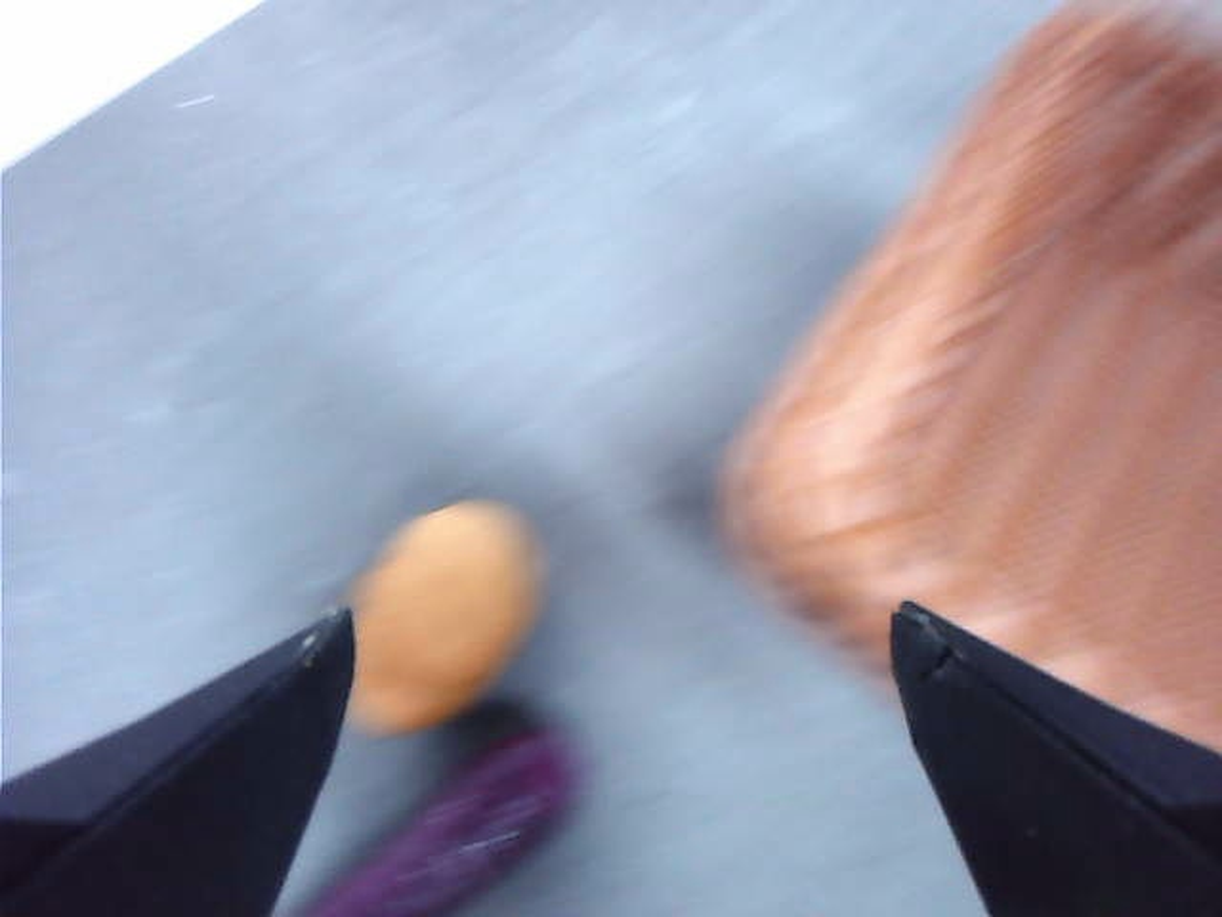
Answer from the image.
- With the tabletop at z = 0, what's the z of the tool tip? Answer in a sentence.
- The tool tip's height over the tabletop is 23.7 cm.
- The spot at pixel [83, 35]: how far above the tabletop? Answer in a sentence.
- Relative to the tabletop, the height of the spot at pixel [83, 35] is 4.5 cm.
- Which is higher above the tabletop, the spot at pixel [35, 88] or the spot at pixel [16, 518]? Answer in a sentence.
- Of the spot at pixel [35, 88] and the spot at pixel [16, 518], the spot at pixel [35, 88] is higher.
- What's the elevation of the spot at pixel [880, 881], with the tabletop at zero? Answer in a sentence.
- Relative to the tabletop, the height of the spot at pixel [880, 881] is 0.0 cm.
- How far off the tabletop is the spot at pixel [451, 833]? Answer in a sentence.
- The spot at pixel [451, 833] is 3.8 cm above the tabletop.
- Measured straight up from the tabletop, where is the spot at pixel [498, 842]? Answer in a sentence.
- Relative to the tabletop, the height of the spot at pixel [498, 842] is 3.4 cm.
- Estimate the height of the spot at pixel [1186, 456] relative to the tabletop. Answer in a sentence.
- The spot at pixel [1186, 456] is 5.7 cm above the tabletop.
